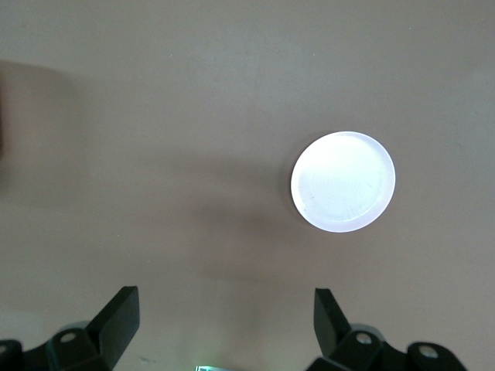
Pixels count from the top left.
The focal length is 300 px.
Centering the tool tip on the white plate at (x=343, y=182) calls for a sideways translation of 7.3 inches to the right.
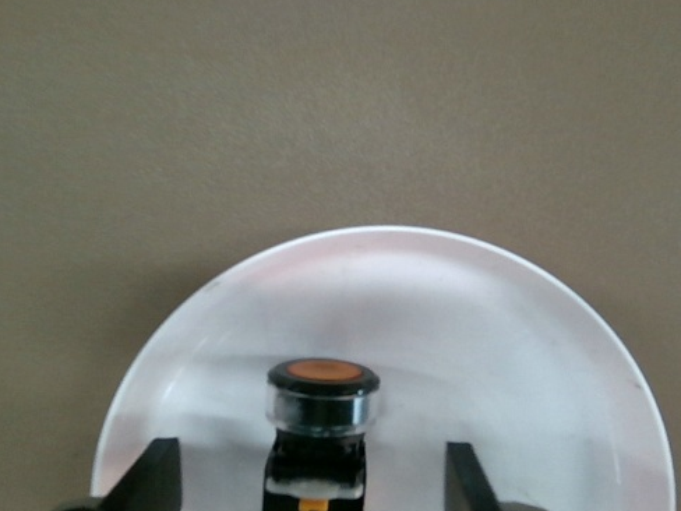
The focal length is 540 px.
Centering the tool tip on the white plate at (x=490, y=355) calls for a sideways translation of 2.3 inches to the right.
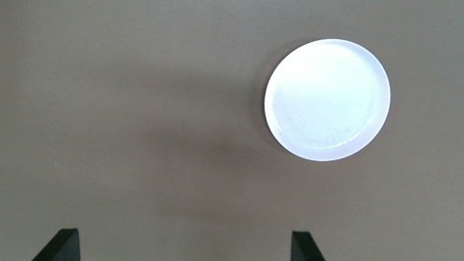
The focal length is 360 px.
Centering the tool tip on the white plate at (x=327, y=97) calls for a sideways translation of 7.4 inches to the right.
